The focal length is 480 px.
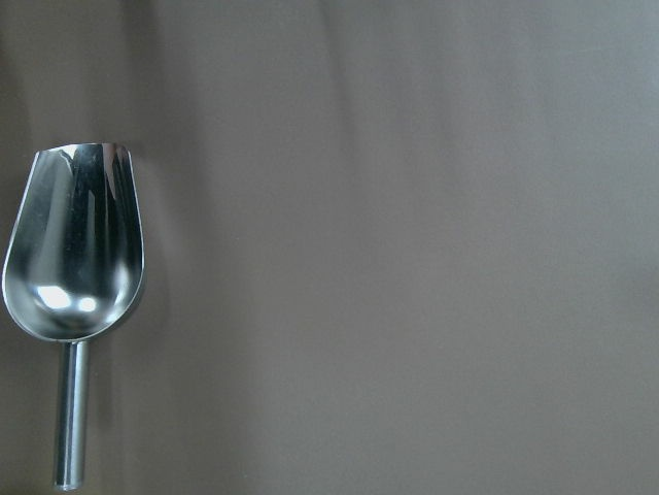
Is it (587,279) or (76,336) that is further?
(587,279)

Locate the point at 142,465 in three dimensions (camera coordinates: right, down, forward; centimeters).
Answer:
(-14.4, 16.8, 36.3)

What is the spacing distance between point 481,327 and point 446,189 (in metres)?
0.109

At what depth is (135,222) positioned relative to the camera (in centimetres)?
34.3

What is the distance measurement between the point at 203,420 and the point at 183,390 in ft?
0.089

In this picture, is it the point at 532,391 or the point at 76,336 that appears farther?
the point at 532,391

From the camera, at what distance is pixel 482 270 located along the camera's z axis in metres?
0.363

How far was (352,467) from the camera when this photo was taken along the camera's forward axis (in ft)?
1.187

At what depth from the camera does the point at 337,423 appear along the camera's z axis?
1.189 feet

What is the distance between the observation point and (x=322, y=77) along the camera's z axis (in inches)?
14.39

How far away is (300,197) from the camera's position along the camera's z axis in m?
0.365

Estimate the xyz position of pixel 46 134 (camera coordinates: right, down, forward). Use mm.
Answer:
(-219, -86, 366)

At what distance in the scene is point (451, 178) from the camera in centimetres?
36.4

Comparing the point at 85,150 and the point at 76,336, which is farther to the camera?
the point at 85,150

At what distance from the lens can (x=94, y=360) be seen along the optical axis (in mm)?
364

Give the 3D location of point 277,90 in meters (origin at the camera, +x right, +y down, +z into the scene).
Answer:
(-0.041, -0.119, 0.365)

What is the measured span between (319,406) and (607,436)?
0.220 meters

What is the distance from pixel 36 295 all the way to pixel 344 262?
21.7 centimetres

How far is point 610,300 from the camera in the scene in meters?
0.362

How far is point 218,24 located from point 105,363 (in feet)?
0.900

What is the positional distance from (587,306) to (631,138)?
13.3 cm
